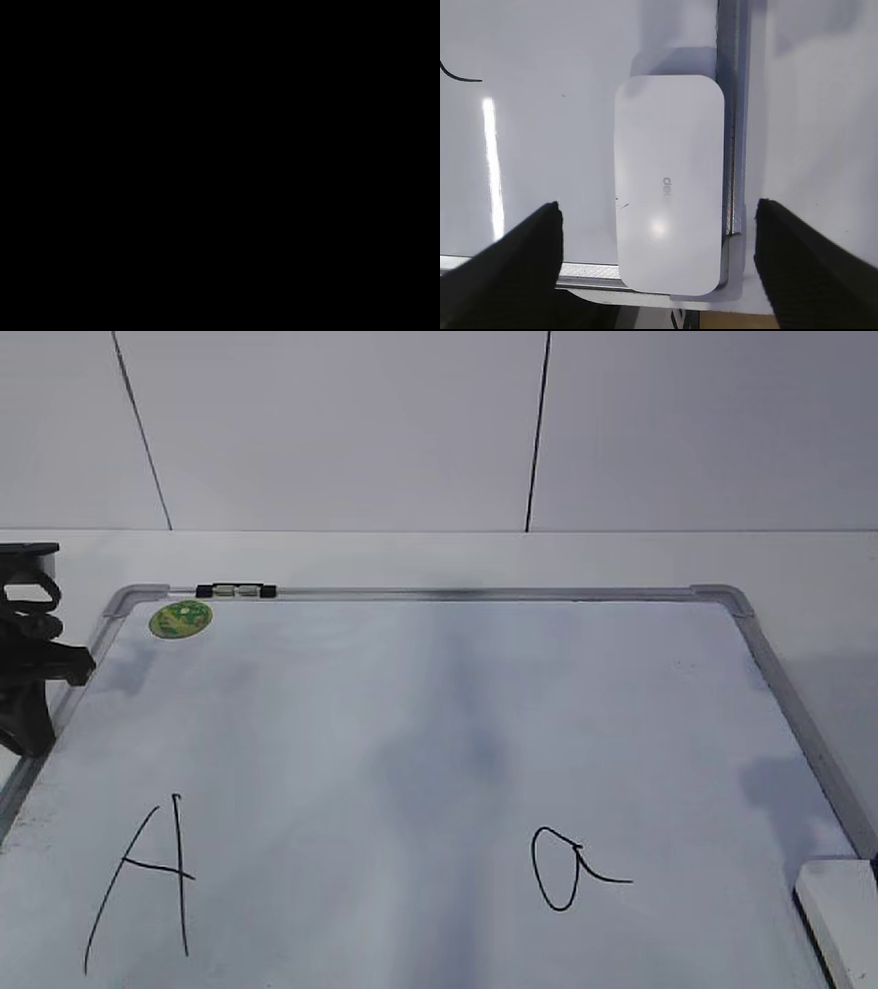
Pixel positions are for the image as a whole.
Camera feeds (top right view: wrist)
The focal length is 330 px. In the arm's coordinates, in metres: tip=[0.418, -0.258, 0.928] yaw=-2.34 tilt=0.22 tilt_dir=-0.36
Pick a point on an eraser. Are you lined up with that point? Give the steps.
Eraser: at (669, 185)
Spot straight below the gripper: (665, 173)
Offset right in the image ≈ 0.003 m
Offset up in the image ≈ -0.007 m
Image right, in the arm's axes = (cos(yaw), sin(yaw)) = (cos(-2.34), sin(-2.34)) = (-0.696, -0.718)
Image up, in the arm's axes = (-sin(yaw), cos(yaw)) = (0.718, -0.696)
Move = offset right × image right + offset up × image up = 0.003 × (-0.696, -0.718) + (-0.007) × (0.718, -0.696) = (-0.007, 0.003) m
New position = tip + move = (0.418, -0.258) + (-0.007, 0.003) = (0.411, -0.255) m
Distance to move = √((-0.007)² + 0.003²) = 0.008 m
Lined up (within 0.02 m)? 0.008 < 0.02, so yes
